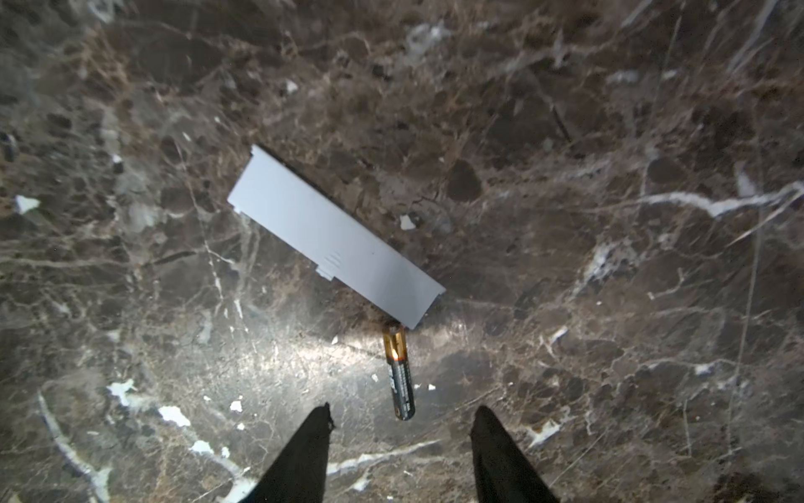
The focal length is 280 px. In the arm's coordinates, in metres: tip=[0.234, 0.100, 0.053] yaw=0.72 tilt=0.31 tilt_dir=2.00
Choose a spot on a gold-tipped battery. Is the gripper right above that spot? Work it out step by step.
Gold-tipped battery: at (392, 330)
Spot straight below the gripper: (392, 359)
Gap right in the picture ≈ 0.000 m
Gap up in the picture ≈ 0.012 m
Picture right, in the arm's axes = (cos(yaw), sin(yaw)) = (cos(0.72), sin(0.72)) = (0.752, 0.659)
Picture up, in the arm's axes = (-sin(yaw), cos(yaw)) = (-0.659, 0.752)
Move = gap right × picture right + gap up × picture up = 0.000 × (0.752, 0.659) + 0.012 × (-0.659, 0.752) = (-0.008, 0.009) m
New position = tip + move = (0.234, 0.100) + (-0.008, 0.009) = (0.226, 0.109) m
Distance to move = √((-0.008)² + 0.009²) = 0.012 m
Lined up (within 0.02 m)? 0.012 < 0.02, so yes
